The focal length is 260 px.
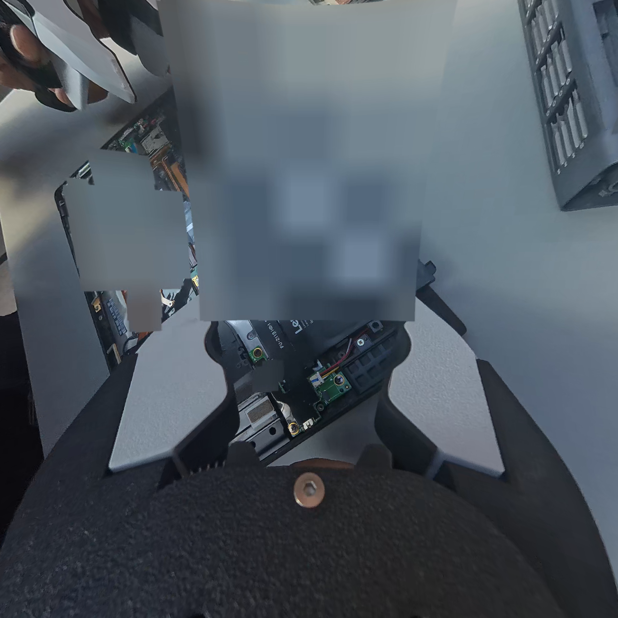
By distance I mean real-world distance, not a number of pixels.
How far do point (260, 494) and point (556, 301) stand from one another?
0.165 metres

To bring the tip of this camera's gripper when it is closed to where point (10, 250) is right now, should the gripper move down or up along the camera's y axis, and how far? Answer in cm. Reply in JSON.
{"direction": "up", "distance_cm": 5.7}

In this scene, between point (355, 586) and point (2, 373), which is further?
point (2, 373)

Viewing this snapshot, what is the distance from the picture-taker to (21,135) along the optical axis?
33.4 centimetres

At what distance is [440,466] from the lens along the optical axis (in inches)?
2.37

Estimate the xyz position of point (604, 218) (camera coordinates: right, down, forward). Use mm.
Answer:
(153, -47, 134)

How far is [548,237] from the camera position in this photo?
0.140 metres

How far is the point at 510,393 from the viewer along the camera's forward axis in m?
0.074

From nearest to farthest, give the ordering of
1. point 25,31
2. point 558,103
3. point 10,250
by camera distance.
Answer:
point 558,103 < point 25,31 < point 10,250

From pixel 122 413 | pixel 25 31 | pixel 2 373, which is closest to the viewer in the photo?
pixel 122 413

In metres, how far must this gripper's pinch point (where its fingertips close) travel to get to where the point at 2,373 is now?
0.317

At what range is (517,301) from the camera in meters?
0.139

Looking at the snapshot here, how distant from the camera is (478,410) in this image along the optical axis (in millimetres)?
69

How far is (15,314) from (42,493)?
0.356 metres

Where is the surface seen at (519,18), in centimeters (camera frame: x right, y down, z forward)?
(13.8, -19.0, 16.9)

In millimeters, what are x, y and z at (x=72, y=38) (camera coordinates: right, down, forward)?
(-146, -167, 161)

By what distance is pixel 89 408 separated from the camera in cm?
6.8

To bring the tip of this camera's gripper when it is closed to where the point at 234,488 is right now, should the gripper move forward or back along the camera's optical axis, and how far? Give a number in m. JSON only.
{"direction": "back", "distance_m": 0.095}

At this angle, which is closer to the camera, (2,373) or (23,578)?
(23,578)

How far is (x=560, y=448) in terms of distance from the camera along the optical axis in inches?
4.79

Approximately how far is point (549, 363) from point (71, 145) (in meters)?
0.474

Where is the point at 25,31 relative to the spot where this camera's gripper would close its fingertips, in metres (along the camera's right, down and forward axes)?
(-0.190, -0.178, 0.030)

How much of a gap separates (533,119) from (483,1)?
4.08 inches

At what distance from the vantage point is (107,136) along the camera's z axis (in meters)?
0.279

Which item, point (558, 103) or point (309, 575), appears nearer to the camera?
point (309, 575)

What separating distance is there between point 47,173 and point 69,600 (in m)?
0.421

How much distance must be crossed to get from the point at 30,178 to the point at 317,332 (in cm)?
40.4
